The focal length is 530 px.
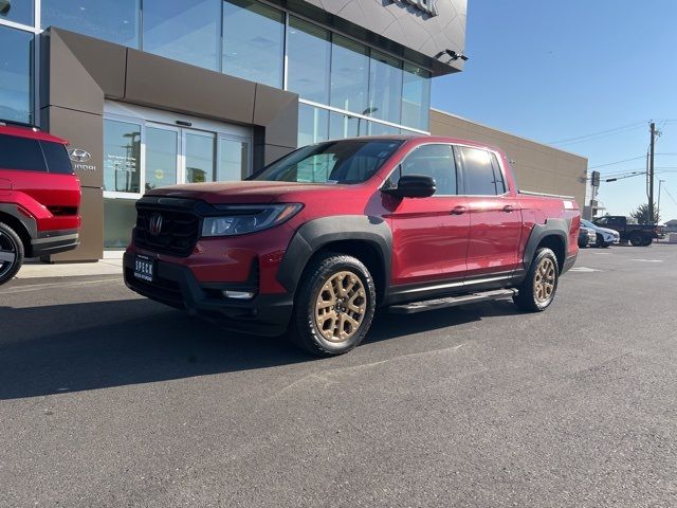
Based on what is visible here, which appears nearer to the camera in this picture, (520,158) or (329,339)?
(329,339)

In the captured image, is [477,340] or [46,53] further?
[46,53]

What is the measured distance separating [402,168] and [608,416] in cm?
261

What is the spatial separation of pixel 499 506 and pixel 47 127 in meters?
9.75

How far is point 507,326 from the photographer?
593 cm

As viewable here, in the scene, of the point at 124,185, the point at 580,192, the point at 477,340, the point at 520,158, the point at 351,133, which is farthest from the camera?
the point at 580,192

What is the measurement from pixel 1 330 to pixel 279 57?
10.5m

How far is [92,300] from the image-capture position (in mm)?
6293

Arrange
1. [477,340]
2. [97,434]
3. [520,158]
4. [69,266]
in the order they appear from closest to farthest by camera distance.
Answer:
[97,434], [477,340], [69,266], [520,158]

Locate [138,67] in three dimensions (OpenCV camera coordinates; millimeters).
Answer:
(-3942, -3671, 10422)

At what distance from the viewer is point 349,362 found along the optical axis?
14.1ft

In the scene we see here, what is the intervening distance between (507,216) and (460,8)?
1421 centimetres

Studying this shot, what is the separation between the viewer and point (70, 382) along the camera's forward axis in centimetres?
360

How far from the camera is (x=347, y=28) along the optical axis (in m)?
14.5

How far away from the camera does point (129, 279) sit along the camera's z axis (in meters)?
4.65

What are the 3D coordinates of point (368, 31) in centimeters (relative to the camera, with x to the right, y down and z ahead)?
(83, -617, 1468)

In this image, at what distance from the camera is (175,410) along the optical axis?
3240 millimetres

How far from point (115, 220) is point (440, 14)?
11958 millimetres

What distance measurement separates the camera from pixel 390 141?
16.7 feet

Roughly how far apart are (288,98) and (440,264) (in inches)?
366

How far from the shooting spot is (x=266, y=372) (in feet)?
13.0

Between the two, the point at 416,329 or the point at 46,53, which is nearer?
the point at 416,329

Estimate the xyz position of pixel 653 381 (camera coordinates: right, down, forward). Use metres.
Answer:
(2.52, 1.02, 4.24)
